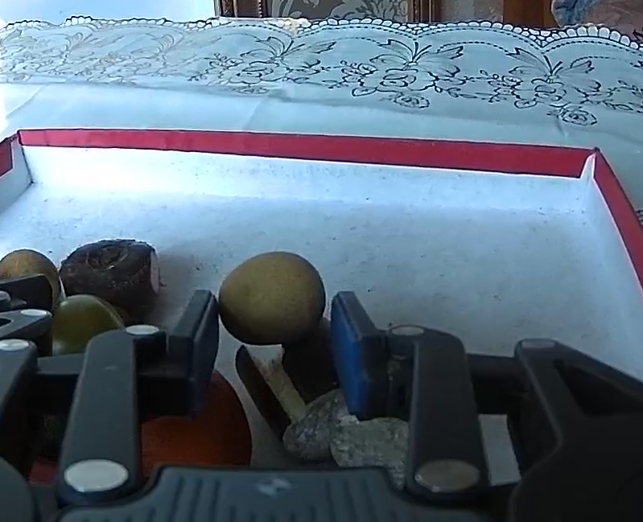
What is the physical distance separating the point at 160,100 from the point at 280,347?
1.083 feet

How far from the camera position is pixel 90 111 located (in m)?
0.42

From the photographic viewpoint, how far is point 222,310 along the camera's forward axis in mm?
145

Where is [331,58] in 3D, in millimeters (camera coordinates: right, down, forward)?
(10, -176, 502)

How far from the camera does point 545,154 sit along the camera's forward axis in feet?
0.89

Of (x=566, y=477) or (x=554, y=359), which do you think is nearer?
(x=566, y=477)

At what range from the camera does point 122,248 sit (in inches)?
9.17

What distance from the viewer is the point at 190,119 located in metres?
0.40

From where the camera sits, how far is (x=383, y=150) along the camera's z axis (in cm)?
28.3

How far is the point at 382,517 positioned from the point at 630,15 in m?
1.11

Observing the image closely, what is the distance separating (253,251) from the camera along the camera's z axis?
0.27 m

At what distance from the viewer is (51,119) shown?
408 mm

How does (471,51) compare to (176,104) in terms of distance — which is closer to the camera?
(176,104)

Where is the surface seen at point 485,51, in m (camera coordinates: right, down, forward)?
(0.149, -0.181, 0.498)

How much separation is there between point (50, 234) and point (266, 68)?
0.27 m

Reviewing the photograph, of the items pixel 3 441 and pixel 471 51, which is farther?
pixel 471 51

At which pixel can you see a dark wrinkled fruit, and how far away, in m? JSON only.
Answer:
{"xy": [111, 265], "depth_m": 0.224}

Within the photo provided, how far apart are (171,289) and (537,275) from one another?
154mm
